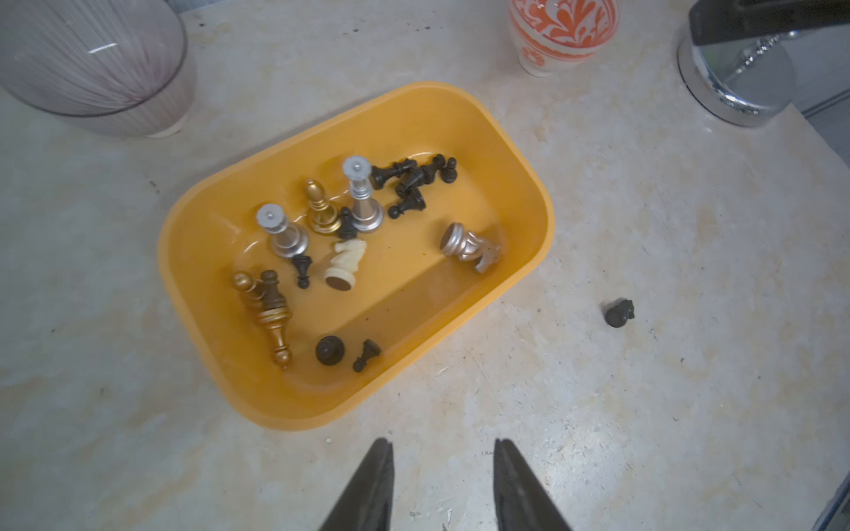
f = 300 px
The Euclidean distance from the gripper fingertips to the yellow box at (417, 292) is 0.16 meters.
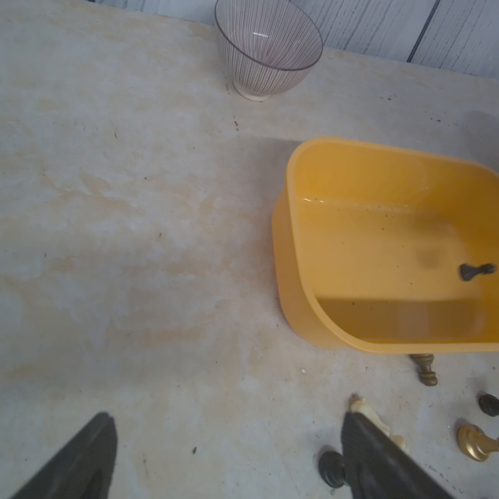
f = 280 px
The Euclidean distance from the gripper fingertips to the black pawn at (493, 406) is 0.28 meters.
